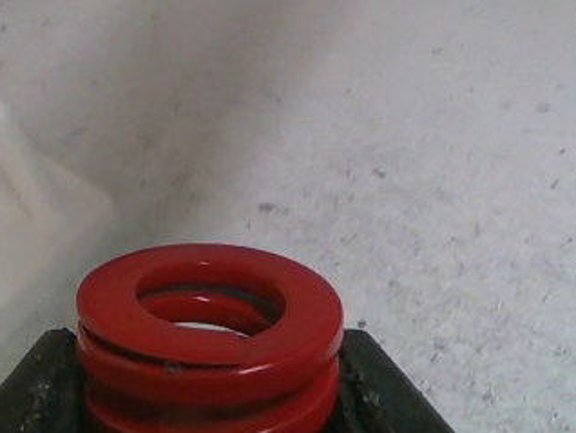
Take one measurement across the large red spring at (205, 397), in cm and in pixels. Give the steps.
Actual size ~ 2.9 cm
Endpoints: (86, 397), (336, 397)
Size in pixels = 336 - 86 = 250 px
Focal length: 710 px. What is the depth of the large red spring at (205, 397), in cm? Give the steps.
Distance = focal length * actual size / size in pixels = 710 * 2.9 / 250 = 8.2 cm
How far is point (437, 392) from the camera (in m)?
0.21
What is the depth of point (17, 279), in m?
0.27
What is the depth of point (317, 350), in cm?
8.0
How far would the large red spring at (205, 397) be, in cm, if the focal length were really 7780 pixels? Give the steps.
Distance = focal length * actual size / size in pixels = 7780 * 2.9 / 250 = 90.2 cm
